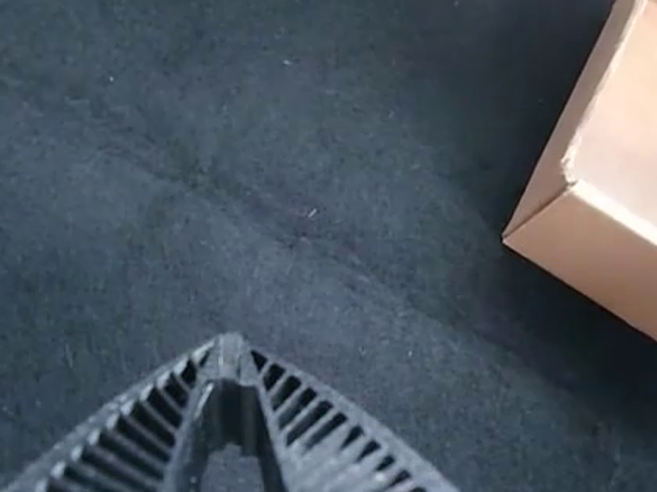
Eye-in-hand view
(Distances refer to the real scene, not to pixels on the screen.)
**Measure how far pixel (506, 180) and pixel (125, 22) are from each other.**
around 14 cm

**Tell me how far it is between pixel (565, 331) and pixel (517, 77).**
around 11 cm

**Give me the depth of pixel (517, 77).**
around 28 cm

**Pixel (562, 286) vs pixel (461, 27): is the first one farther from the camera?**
no

